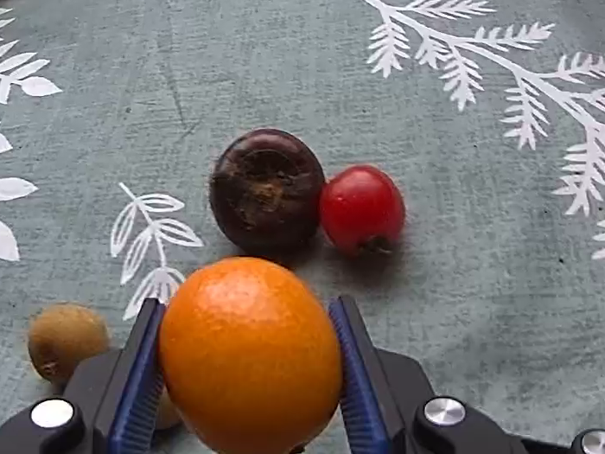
Give your best guess for how wide the cherry tomato near <361, 203> is. [m] Leave out the unit. -> 0.027
how far away is the cherry tomato near <361, 203> from the camera in this shot
[m] Leave out the unit. -> 0.165
The dark fruit near <264, 180> or the orange near <245, 340>, which one's closer? -> orange
